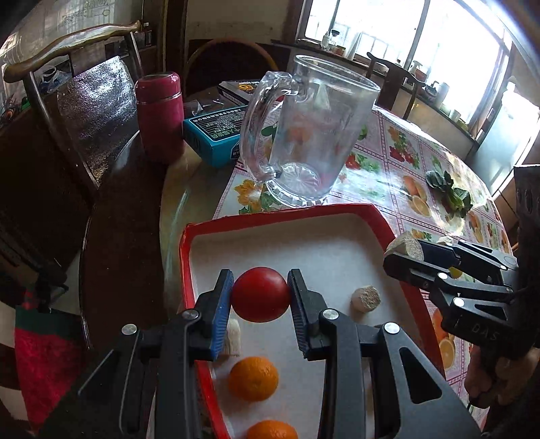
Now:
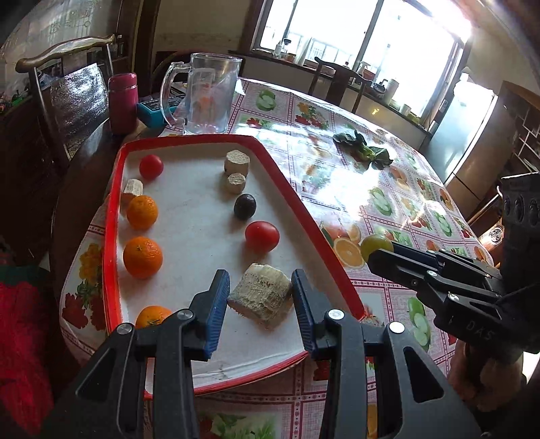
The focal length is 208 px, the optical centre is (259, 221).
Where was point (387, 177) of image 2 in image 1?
[469, 230]
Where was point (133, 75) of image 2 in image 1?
[174, 77]
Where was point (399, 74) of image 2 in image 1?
[450, 78]
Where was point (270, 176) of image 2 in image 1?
hidden
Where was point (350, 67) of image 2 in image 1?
[402, 65]
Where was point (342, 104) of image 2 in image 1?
[395, 107]
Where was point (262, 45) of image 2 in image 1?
[307, 35]
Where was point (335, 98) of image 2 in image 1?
[388, 98]
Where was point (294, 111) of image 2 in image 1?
[387, 141]
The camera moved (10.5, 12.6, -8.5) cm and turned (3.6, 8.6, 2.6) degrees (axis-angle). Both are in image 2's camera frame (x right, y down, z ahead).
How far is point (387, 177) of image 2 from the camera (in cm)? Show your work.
In image 1: (469, 230)
Lens distortion: too large to triangulate
Depth by eye ≈ 42.9 cm
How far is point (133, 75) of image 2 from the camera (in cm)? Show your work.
In image 1: (174, 77)
Lens distortion: too large to triangulate
Depth by eye ≈ 28.4 cm
